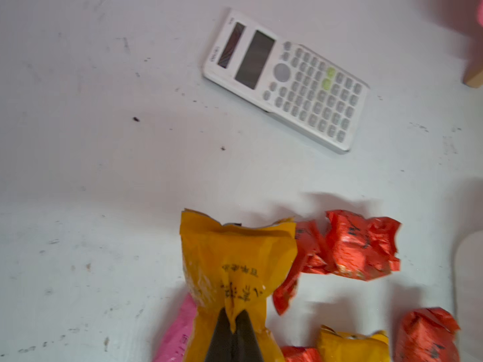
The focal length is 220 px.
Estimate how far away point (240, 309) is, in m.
0.09
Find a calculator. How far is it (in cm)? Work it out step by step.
Pixel: (264, 67)
Opposite edges: (216, 38), (359, 122)
Size in pixels = sqrt((359 - 216)**2 + (122 - 38)**2) = 166 px
Actual size ~ 16.9 cm
Distance from the camera = focal length * actual size / size in pixels = 220 * 16.9 / 166 = 22.4 cm
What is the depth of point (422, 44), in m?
0.28
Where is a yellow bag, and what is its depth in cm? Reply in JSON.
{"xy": [354, 354], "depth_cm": 19.6}
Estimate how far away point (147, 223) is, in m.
0.21
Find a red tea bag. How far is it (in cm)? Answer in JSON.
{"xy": [425, 356], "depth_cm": 20.6}
